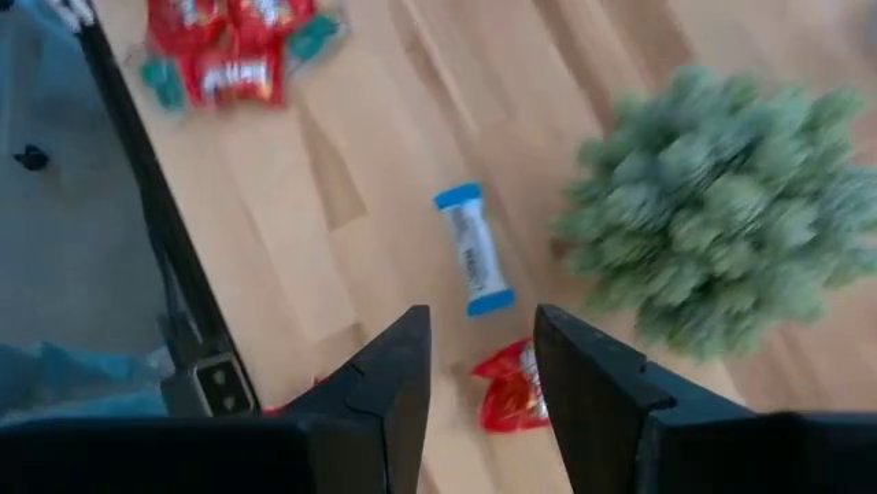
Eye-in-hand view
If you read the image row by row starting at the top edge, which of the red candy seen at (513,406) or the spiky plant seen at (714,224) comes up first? the spiky plant
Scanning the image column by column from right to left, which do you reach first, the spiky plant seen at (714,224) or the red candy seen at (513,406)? the spiky plant
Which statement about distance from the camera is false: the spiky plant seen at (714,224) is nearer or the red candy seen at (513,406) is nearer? the red candy is nearer
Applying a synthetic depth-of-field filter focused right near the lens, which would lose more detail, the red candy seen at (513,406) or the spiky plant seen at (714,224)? the red candy
